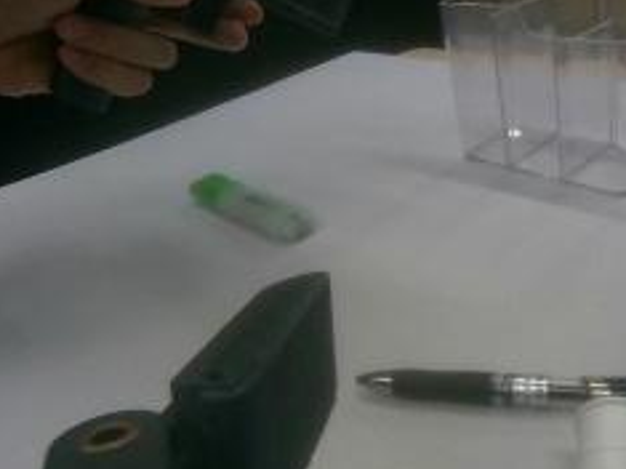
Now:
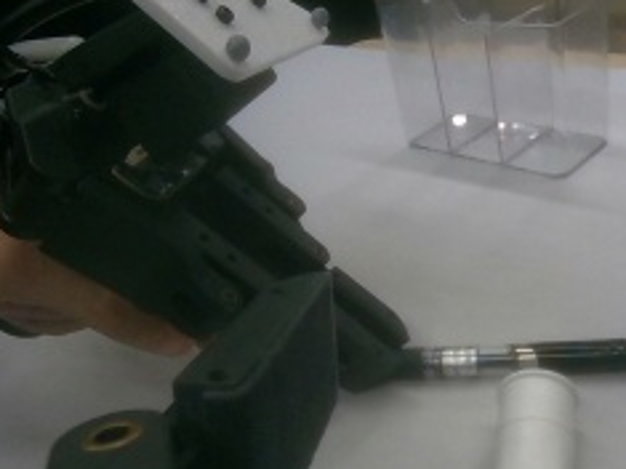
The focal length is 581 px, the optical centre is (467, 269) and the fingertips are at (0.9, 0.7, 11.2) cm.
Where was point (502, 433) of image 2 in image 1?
[582, 462]
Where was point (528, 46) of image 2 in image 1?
[596, 62]
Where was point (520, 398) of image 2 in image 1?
[602, 426]
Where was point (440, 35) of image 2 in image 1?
[506, 49]
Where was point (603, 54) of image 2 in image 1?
out of view
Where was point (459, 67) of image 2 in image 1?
[523, 81]
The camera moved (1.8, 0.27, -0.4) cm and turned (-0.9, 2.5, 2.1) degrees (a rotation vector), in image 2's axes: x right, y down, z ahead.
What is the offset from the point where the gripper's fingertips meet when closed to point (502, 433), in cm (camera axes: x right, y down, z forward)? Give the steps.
Same point in image 1: (582, 462)
Lens distortion: small
With the camera's turn undone = (582, 462) rotated by (0.9, -2.5, -2.1) degrees = (562, 447)
Parallax in x = 562 - 502 = 60 px
Pixels from centre = 562 - 467 = 95 px
Depth = (focal length * move right - pixels from centre * move ahead) / parallax = (581 * 1.8 - 95 * (-0.4)) / 60 = (1045.8 - (-38)) / 60 = 1083.8 / 60 = 18.1 cm
Right of the camera = (x - centre x) * depth / focal length = (502 - 467) * 18.1 / 581 = 1.1 cm
Down from the camera = (y - centre y) * depth / focal length = (433 - 269) * 18.1 / 581 = 5.1 cm
Offset = (right, down, depth) - fingertips = (1.1, 5.1, 18.1) - (0.9, 0.7, 11.2) = (0.2, 4.4, 6.9) cm
Would the fingertips close on that exact spot? no
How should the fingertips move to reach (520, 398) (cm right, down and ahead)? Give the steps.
Same point in image 1: (602, 426)
Lens distortion: small
With the camera's turn undone = (602, 426) rotated by (0.9, -2.5, -2.1) degrees = (580, 410)
Parallax in x = 580 - 520 = 60 px
Pixels from centre = 580 - 467 = 113 px
Depth = (focal length * move right - pixels from centre * move ahead) / parallax = (581 * 1.8 - 113 * (-0.4)) / 60 = (1045.8 - (-45.2)) / 60 = 1091 / 60 = 18.2 cm
Right of the camera = (x - centre x) * depth / focal length = (520 - 467) * 18.2 / 581 = 1.7 cm
Down from the camera = (y - centre y) * depth / focal length = (398 - 269) * 18.2 / 581 = 4.0 cm
Offset = (right, down, depth) - fingertips = (1.7, 4.0, 18.2) - (0.9, 0.7, 11.2) = (0.8, 3.3, 7.0) cm
Would the fingertips close on that exact spot? no
